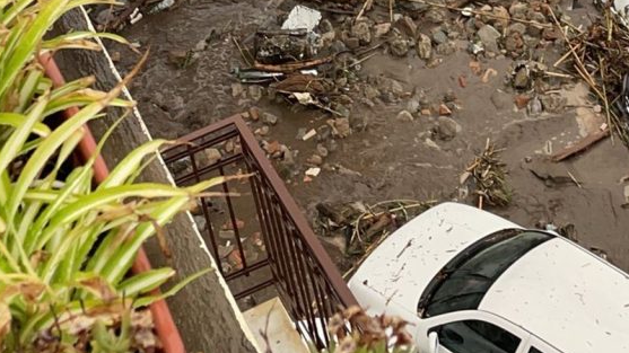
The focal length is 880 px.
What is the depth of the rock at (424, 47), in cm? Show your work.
Opposite edges: (423, 33), (427, 61)
Real size ≈ 31.4 cm
Size in pixels = sqrt((427 - 423)^2 + (61 - 33)^2) = 28 px
Depth = focal length * real size / size in pixels = 880 * 31.4 / 28 = 986.9 cm
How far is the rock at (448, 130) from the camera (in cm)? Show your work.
Opposite edges: (432, 128), (461, 128)
Real size ≈ 30.0 cm
Size in pixels = 461 - 432 = 29 px
Depth = focal length * real size / size in pixels = 880 * 30.0 / 29 = 910.3 cm
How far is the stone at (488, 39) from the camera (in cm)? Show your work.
Opposite edges: (488, 24), (488, 50)
Real size ≈ 30.4 cm
Size in pixels = 50 - 24 = 26 px
Depth = focal length * real size / size in pixels = 880 * 30.4 / 26 = 1028.9 cm
